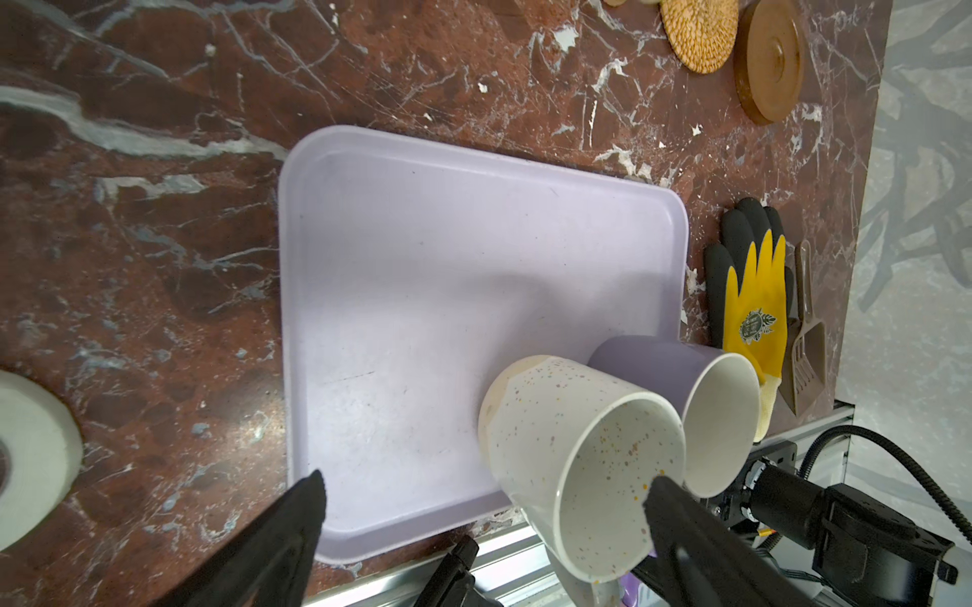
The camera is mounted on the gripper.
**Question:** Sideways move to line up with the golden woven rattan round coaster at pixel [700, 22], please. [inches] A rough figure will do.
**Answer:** Right 7 in

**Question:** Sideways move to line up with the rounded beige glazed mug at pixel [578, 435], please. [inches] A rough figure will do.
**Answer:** Right 2 in

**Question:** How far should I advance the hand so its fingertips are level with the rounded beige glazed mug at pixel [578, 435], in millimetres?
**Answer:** 56 mm

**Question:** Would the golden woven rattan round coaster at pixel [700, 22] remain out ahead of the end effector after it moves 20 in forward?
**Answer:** No

